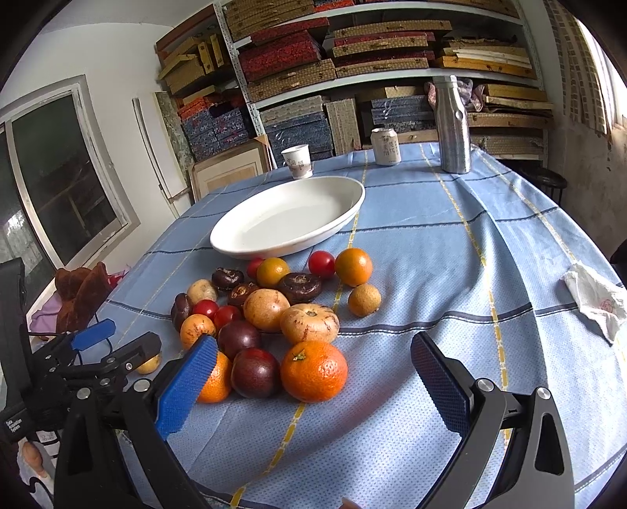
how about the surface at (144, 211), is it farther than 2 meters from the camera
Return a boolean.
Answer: False
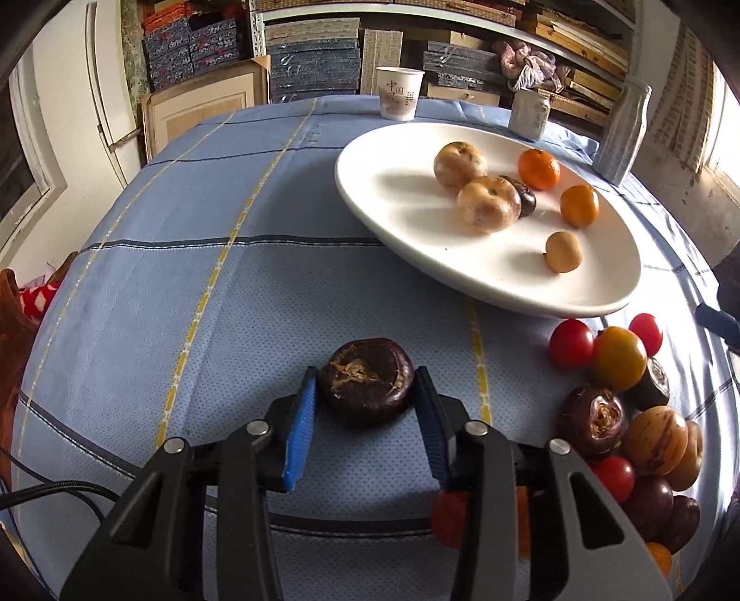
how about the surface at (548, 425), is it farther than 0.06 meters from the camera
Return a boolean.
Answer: True
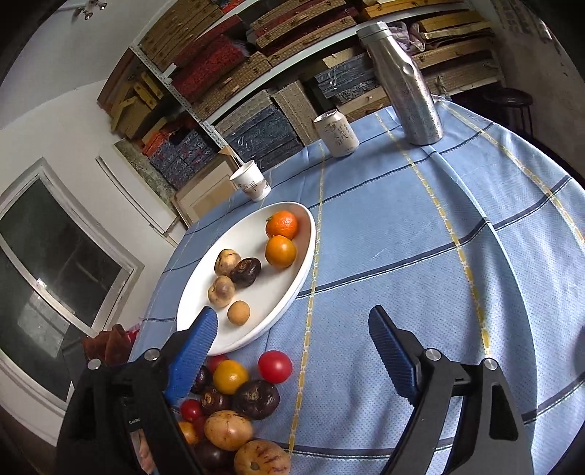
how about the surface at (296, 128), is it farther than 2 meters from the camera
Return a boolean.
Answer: False
